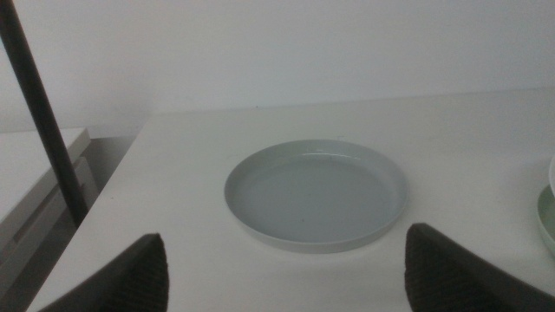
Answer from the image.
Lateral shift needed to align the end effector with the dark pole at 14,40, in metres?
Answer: Left 0.247 metres
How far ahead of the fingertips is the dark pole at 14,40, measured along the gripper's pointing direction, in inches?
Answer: 11.1 inches
